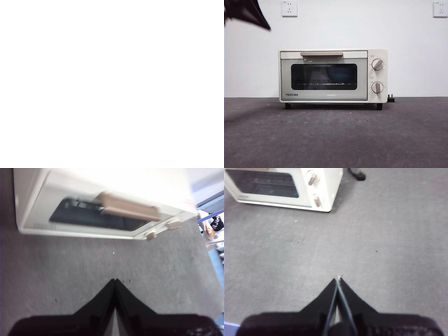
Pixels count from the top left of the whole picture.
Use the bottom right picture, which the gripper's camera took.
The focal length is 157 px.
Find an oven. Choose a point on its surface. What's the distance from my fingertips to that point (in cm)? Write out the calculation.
Where the fingertips would meet: at (338, 281), depth ≈ 13.4 cm
Oven: at (325, 192), depth ≈ 46.3 cm
Ahead = object depth - fingertip depth = 46.3 - 13.4 = 32.9 cm
Right of the fingertips ≈ -3.8 cm
Down from the fingertips ≈ -19.8 cm
Distance = √(ahead² + right² + down²) = √(32.9² + (-3.8)² + (-19.8)²) = 38.6 cm
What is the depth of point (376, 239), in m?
0.49
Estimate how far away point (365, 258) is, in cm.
46.0
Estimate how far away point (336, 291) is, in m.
0.11
